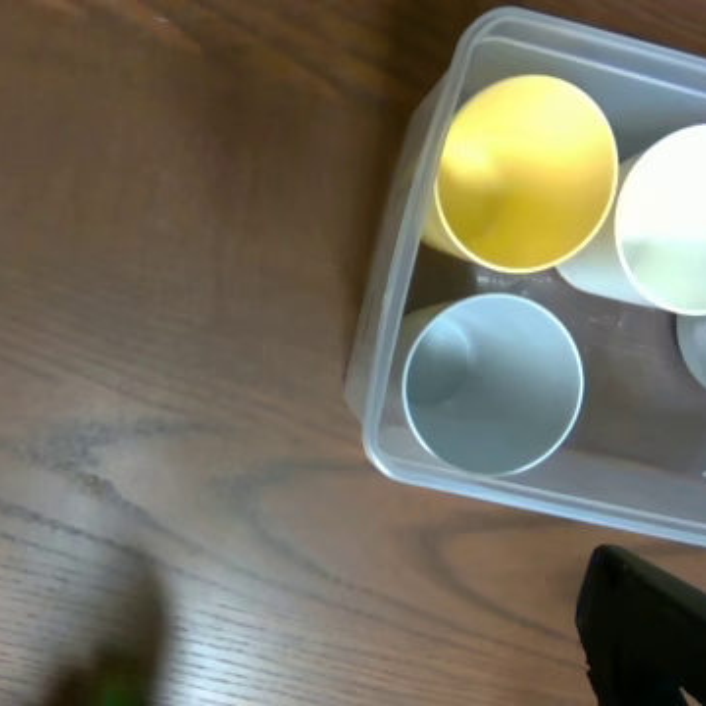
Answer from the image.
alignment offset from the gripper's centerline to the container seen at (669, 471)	Right 9.2 inches and down 5.9 inches.
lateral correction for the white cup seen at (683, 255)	Right 7.2 inches.
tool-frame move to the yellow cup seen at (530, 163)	Right 4.8 inches, up 0.8 inches and forward 9.2 inches.
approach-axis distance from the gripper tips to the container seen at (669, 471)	9.0 inches.
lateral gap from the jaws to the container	Right 9.2 inches.
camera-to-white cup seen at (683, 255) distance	10.9 inches.
